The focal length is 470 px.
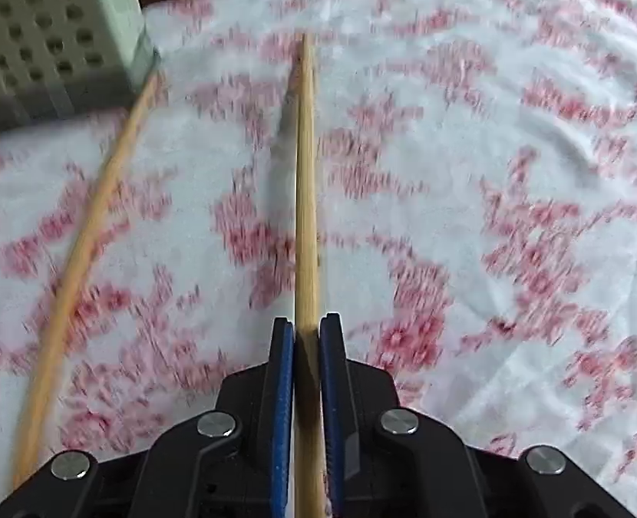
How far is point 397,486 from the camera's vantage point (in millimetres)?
73

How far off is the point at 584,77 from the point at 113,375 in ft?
0.871

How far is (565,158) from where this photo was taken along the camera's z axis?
0.182m

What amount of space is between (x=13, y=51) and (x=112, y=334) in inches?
6.37

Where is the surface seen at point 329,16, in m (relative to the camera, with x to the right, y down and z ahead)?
(0.008, -0.151, 0.268)

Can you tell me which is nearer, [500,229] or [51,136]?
[500,229]

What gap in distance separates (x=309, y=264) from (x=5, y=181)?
171mm

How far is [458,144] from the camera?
7.53 inches

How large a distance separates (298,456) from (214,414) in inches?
1.54

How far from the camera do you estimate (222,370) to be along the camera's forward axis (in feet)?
0.456

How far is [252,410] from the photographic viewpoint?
9.0 centimetres

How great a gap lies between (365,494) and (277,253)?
104 millimetres

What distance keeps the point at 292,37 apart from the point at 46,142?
0.152m

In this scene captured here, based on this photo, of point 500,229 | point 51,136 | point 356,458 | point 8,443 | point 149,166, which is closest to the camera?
point 356,458

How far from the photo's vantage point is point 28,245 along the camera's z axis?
0.174 meters

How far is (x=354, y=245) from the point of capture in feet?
0.537

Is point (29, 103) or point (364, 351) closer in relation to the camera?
point (364, 351)

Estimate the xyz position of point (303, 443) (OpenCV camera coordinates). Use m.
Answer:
(-0.004, 0.047, 0.115)

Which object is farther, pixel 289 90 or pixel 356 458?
pixel 289 90

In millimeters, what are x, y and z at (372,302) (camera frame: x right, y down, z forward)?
(17, 14, 150)

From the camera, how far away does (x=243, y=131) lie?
0.206 m

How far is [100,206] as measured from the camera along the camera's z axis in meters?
0.183

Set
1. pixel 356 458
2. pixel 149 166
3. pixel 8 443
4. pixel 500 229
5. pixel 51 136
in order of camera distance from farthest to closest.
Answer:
pixel 51 136, pixel 149 166, pixel 500 229, pixel 8 443, pixel 356 458
